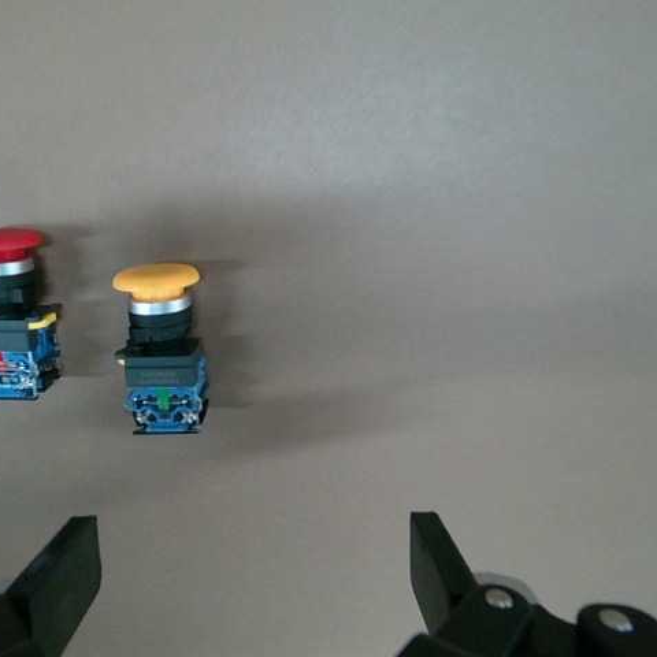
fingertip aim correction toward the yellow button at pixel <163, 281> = Left by 4.5 cm and up by 7.3 cm.
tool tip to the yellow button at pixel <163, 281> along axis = 8.3 cm.
